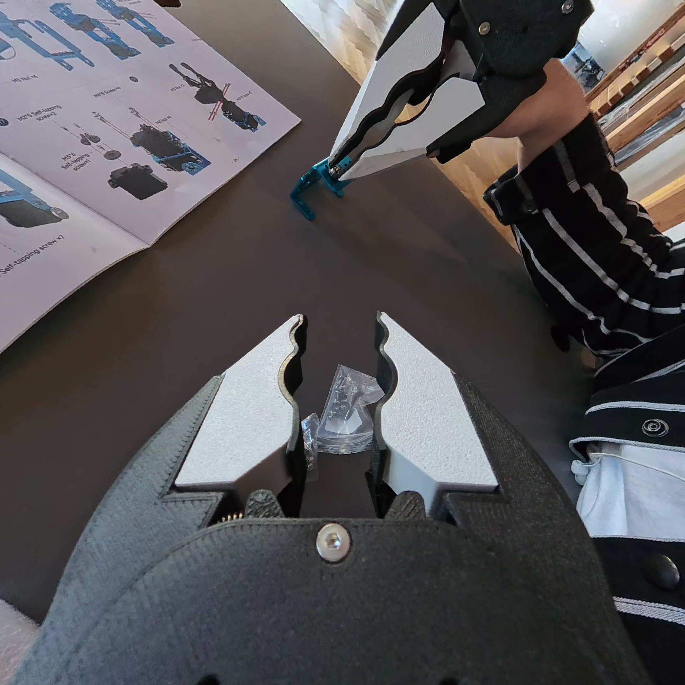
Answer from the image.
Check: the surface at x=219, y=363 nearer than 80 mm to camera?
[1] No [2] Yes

[1]

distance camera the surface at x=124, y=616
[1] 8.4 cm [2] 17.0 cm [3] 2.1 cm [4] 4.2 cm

[4]

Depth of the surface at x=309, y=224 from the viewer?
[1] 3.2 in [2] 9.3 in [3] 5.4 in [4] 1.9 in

[2]

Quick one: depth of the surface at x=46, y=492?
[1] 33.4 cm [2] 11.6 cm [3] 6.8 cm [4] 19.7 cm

[2]

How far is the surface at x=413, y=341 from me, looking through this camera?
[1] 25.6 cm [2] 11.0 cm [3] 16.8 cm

[2]

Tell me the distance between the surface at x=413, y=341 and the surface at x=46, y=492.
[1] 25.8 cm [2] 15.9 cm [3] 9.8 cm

[2]

